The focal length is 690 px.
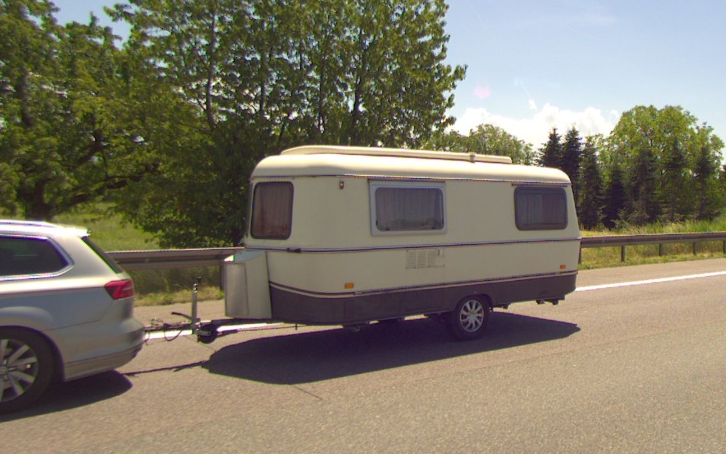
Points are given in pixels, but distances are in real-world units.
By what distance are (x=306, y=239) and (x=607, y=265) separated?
1211 centimetres

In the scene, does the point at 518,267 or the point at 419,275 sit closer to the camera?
the point at 419,275

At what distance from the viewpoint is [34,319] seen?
562 centimetres

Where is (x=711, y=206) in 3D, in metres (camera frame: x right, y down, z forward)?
(27.07, -1.48, 50.05)

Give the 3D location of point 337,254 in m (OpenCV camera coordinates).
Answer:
(-0.25, 0.28, 7.29)

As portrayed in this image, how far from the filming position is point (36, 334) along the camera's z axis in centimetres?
561

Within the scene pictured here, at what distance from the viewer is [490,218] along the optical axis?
792 cm

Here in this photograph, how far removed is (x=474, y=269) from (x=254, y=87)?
397 inches

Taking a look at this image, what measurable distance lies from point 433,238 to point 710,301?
5.75m

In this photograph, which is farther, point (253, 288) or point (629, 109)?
point (629, 109)

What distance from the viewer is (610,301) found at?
10.7 m

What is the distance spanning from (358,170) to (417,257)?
3.62ft

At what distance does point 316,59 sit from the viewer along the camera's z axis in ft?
56.1

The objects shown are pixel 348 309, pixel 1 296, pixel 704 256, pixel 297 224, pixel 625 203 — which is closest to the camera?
pixel 1 296

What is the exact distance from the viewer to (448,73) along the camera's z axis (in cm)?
1916

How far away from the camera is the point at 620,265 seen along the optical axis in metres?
17.3

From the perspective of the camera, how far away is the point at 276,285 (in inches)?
301

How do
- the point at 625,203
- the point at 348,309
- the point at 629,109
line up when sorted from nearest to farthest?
1. the point at 348,309
2. the point at 625,203
3. the point at 629,109

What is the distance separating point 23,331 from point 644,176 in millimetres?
51898

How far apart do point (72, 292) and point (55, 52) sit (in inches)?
692

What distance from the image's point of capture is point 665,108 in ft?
196

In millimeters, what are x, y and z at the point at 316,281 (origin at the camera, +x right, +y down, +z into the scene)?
(-476, 556, 7519)
